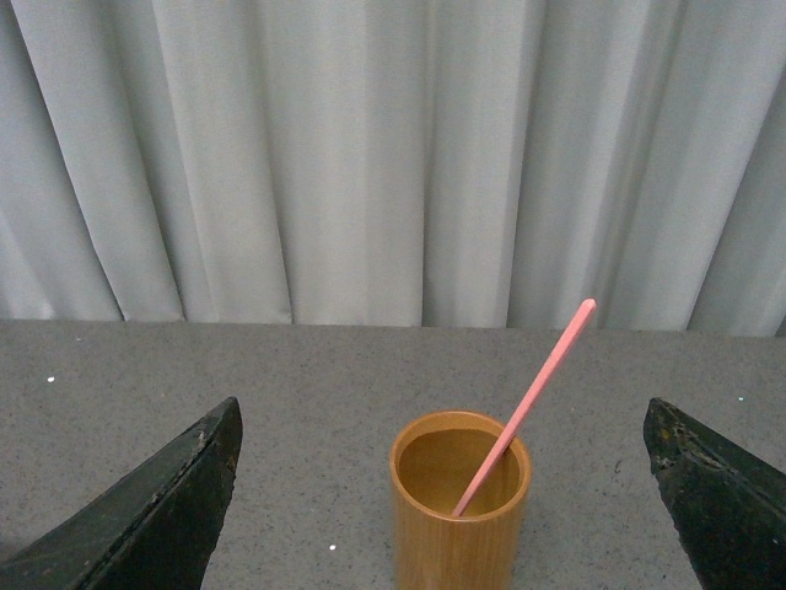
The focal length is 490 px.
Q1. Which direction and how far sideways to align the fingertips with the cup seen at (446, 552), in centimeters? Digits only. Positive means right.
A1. 2.1

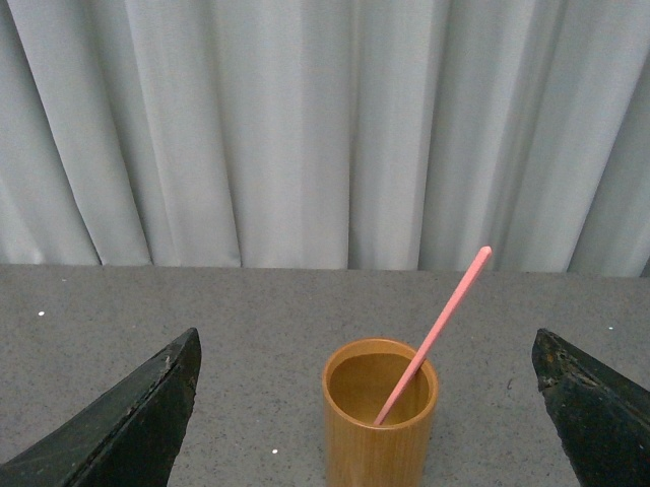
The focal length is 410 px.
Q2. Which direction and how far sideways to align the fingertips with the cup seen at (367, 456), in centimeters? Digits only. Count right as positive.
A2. 2.0

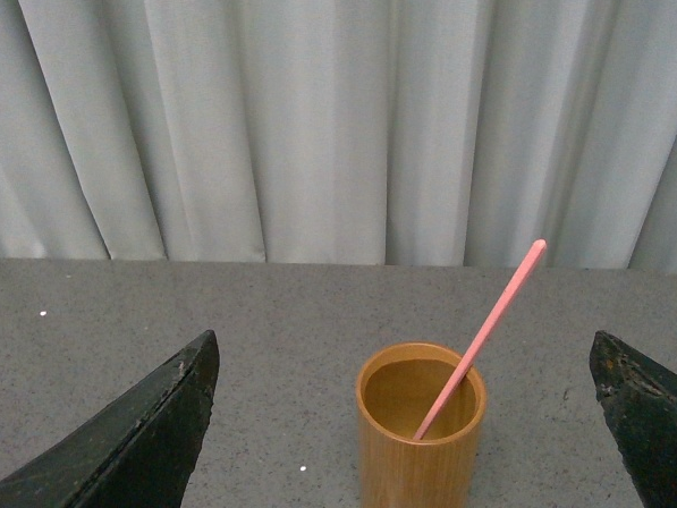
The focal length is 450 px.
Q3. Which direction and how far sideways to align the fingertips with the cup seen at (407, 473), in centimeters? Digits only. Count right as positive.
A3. 2.1

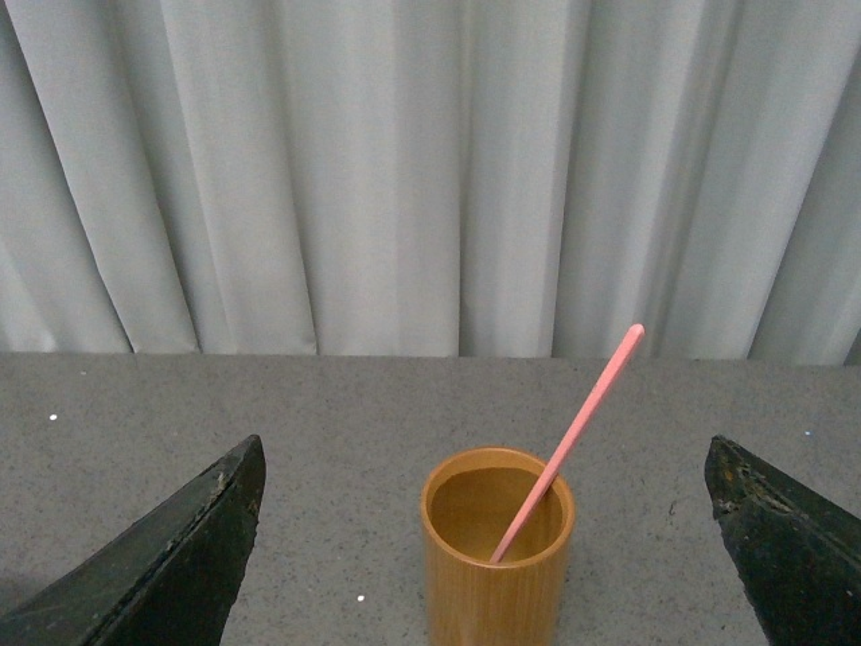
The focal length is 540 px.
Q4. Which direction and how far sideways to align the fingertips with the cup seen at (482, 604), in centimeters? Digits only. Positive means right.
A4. 1.8

